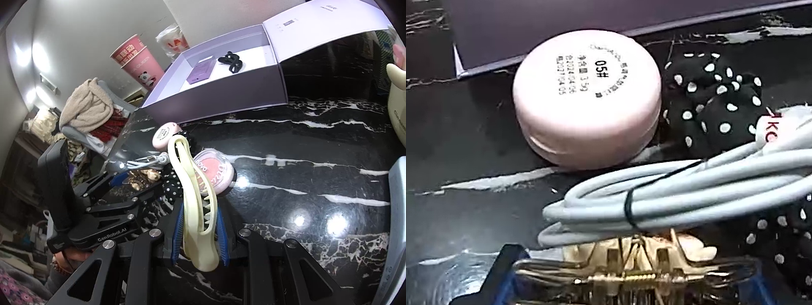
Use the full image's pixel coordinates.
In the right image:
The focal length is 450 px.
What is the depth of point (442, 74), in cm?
17.4
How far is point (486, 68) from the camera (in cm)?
17.4
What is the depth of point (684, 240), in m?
0.109
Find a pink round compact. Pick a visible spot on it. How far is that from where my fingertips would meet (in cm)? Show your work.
Where the fingertips would meet: pixel (630, 257), depth ≈ 13.1 cm
Pink round compact: pixel (587, 97), depth ≈ 13.7 cm
Ahead = object depth − fingertip depth = 13.7 − 13.1 = 0.6 cm
Right of the fingertips ≈ -1.3 cm
Down from the fingertips ≈ -4.8 cm
Distance = √(ahead² + right² + down²) = √(0.6² + (-1.3)² + (-4.8)²) = 5.0 cm
